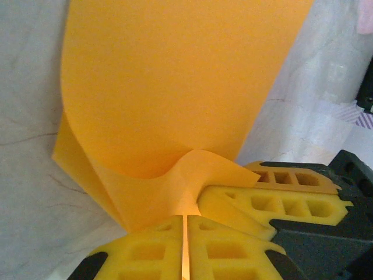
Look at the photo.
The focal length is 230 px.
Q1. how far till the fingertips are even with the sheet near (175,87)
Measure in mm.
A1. 9mm.

